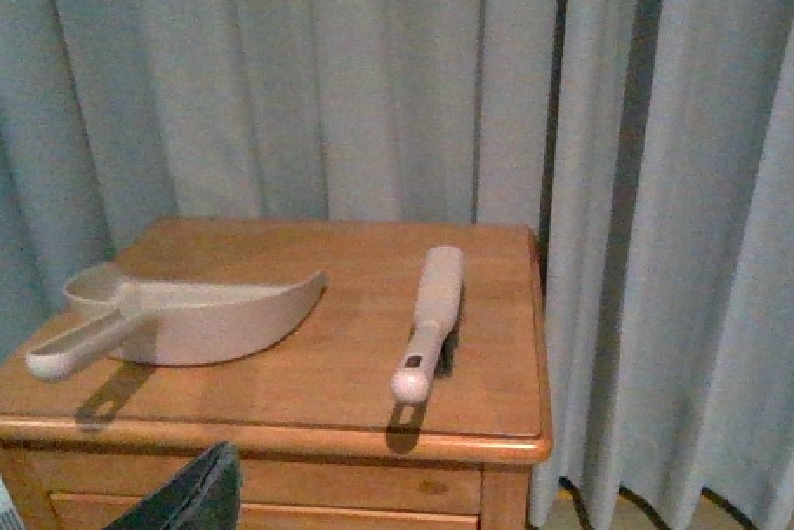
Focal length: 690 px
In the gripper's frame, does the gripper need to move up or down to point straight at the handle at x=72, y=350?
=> Shift down.
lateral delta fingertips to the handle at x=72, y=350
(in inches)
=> 10.5in left, approximately.
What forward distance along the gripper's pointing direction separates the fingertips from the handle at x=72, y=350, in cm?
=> Estimated 30.7cm.
